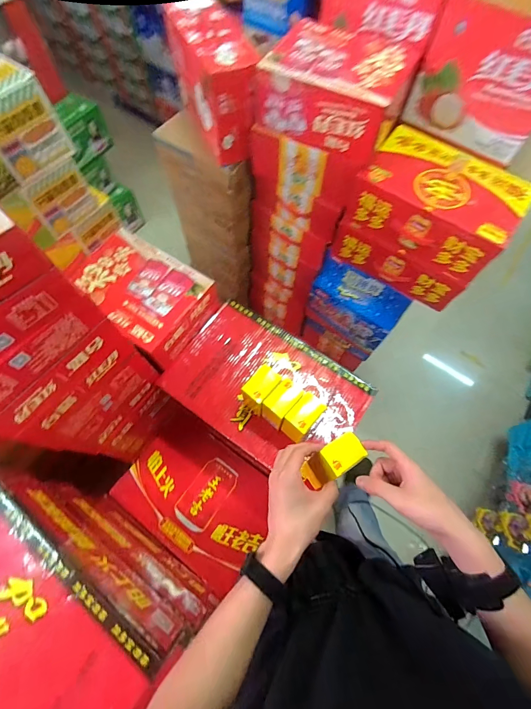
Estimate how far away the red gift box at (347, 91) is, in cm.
69.2
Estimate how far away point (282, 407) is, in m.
0.60
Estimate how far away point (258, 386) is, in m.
0.61
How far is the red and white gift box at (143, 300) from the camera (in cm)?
72.8
